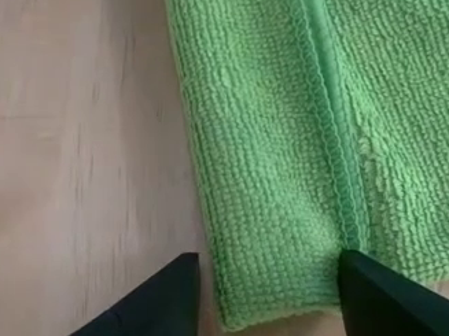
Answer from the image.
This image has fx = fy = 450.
- distance left right from fingers to the green cloth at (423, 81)? Roughly is fine.
- 2 in right
